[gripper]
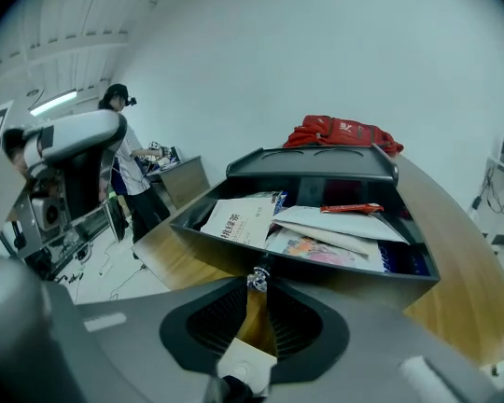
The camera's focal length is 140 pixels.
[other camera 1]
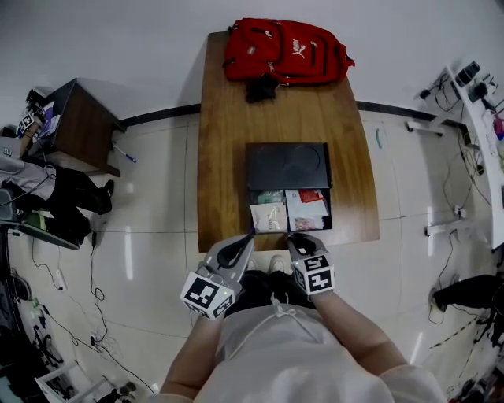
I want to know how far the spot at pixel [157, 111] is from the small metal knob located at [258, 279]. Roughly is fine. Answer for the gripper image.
About 1825 mm.
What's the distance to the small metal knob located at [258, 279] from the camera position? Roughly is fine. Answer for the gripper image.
Close to 94 mm.
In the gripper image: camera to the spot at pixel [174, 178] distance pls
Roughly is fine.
1081 mm.
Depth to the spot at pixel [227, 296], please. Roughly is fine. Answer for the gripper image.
75 mm, roughly.
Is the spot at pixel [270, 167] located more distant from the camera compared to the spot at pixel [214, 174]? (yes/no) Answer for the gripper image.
no
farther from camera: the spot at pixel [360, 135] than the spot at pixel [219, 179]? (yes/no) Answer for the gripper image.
no
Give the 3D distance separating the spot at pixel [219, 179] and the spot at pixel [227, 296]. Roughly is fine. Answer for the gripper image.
Straight line: 1279 mm.
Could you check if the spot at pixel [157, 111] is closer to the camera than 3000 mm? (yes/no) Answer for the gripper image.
yes
